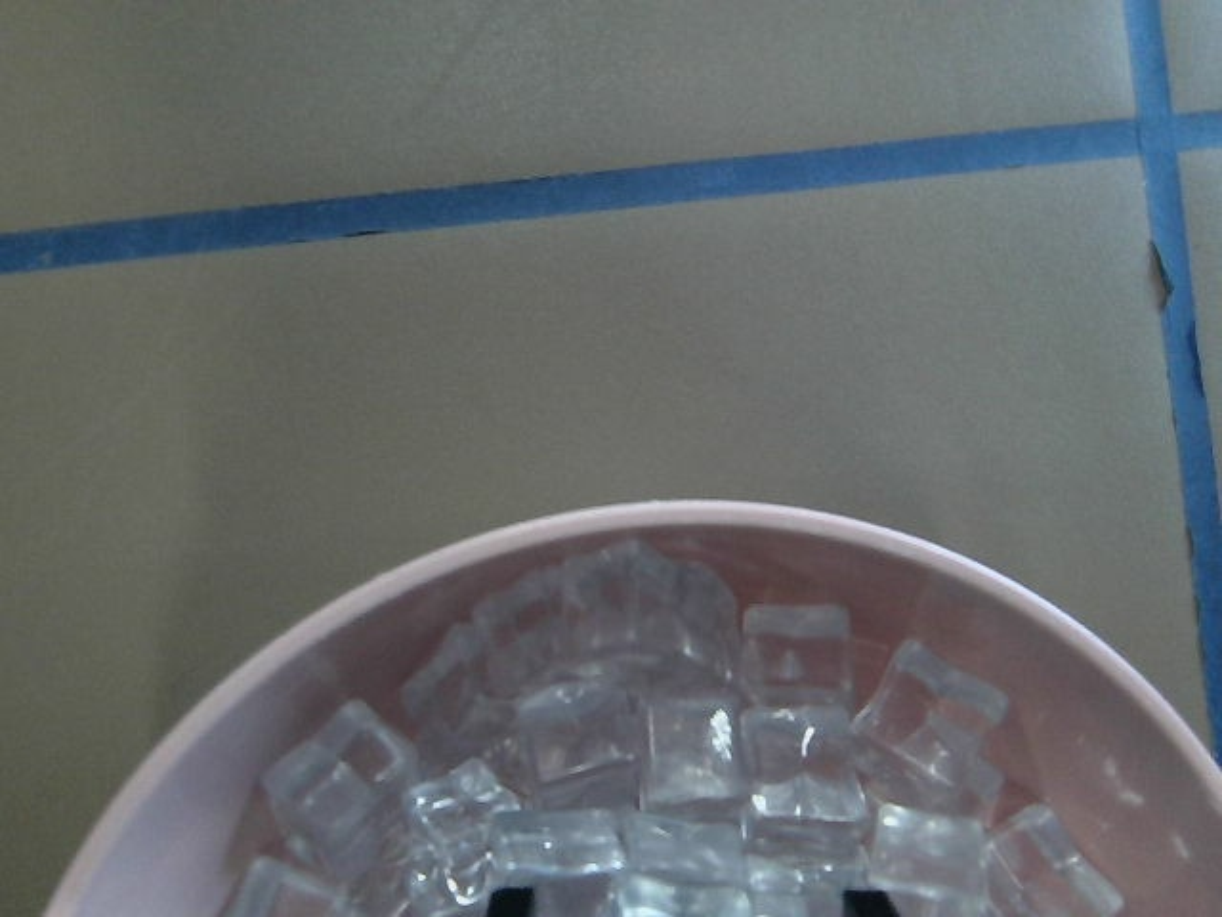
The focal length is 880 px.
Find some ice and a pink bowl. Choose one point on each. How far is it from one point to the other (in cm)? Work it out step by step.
Ice: at (795, 644), depth ~ 18.1 cm
Pink bowl: at (1089, 736), depth ~ 15.6 cm
Offset across the image ~ 4.8 cm
Depth offset = 18.1 - 15.6 = 2.5 cm
Straight-line distance = sqrt(offset across the image**2 + depth offset**2) = sqrt(4.8**2 + 2.5**2) = 5.4 cm
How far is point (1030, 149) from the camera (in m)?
0.237
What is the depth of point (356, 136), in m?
0.224
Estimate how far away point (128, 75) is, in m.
0.220
